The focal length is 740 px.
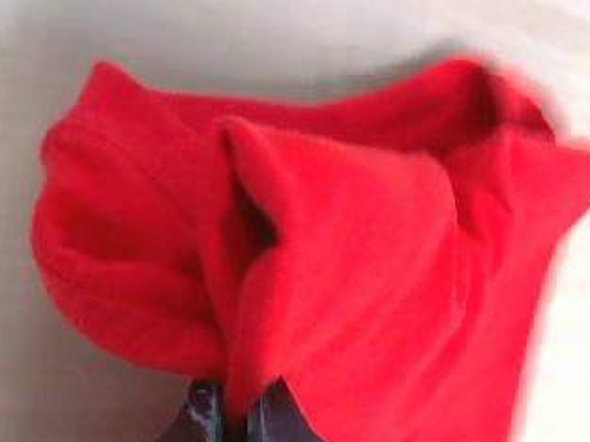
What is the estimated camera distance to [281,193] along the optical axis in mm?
155

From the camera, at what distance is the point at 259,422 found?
10.7cm

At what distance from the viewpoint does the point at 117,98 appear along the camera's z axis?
0.645 ft

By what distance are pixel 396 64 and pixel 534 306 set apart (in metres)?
0.11

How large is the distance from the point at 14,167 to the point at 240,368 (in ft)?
0.36

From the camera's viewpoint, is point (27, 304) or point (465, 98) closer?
point (27, 304)

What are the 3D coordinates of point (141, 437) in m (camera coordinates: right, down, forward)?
(-0.052, 0.074, 0.243)

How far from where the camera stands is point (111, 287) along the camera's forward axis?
169mm

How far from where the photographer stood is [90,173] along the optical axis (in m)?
0.18

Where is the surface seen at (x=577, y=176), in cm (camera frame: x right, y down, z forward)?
(10.9, -1.6, 29.1)

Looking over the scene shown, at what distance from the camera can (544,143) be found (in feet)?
0.90

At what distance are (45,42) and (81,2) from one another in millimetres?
15

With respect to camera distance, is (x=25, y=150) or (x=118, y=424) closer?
(x=25, y=150)

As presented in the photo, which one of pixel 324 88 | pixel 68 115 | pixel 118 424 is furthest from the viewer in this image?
pixel 324 88

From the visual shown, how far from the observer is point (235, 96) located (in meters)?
0.24

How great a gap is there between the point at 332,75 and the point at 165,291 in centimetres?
12.1

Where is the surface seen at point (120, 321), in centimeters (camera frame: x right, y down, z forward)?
(-4.0, 2.3, 16.7)

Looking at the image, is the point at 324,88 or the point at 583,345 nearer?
the point at 324,88

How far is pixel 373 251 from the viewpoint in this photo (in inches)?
7.21

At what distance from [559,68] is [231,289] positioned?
0.22m

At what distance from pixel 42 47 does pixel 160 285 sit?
83 millimetres

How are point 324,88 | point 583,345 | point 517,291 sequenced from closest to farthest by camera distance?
1. point 324,88
2. point 517,291
3. point 583,345

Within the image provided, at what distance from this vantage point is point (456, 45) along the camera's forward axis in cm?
28.7
